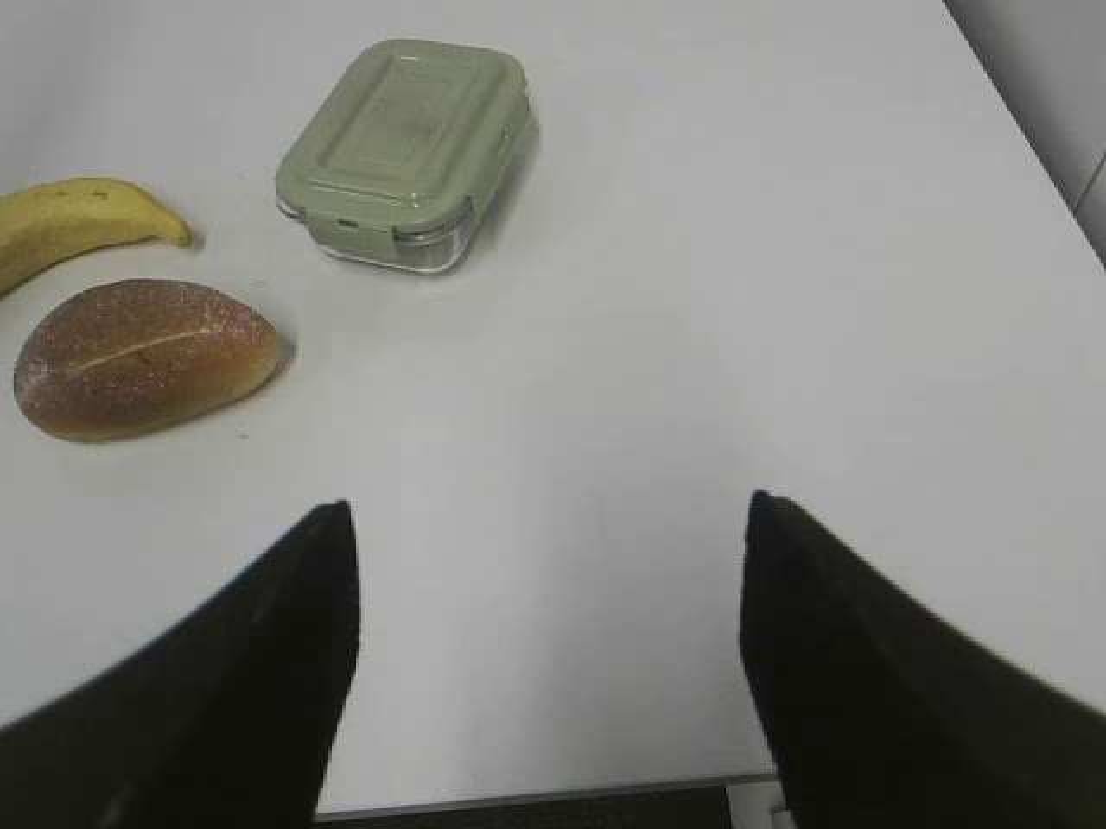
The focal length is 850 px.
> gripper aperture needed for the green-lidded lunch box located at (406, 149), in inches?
4.3 in.
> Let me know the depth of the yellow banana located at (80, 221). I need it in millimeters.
451 mm.
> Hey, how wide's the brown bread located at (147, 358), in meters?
0.070 m.
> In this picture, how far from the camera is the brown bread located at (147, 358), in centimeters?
37.0 cm.
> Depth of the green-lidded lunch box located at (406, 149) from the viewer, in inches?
16.7 in.
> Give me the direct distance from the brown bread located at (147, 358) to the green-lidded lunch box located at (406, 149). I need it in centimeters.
15.7 cm.
